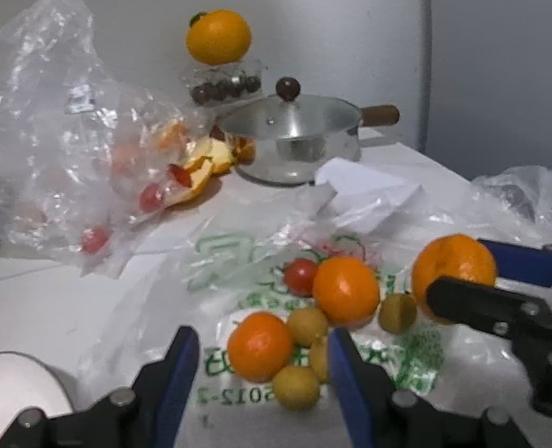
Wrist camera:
Question: How far would I have to move to get from the spot at pixel [524, 347] to the wooden handle seen at [380, 116] in a straight line? Tell me briefly.
Answer: roughly 357 millimetres

Question: Which is the closer of the two, the wooden handle seen at [380, 116] or the spot at pixel [524, 347]? Tell me briefly.
Answer: The spot at pixel [524, 347].

Question: Hey, which is nearer the camera, the spot at pixel [276, 101] or the spot at pixel [167, 374]? Answer in a sentence.
Answer: The spot at pixel [167, 374] sits closer.

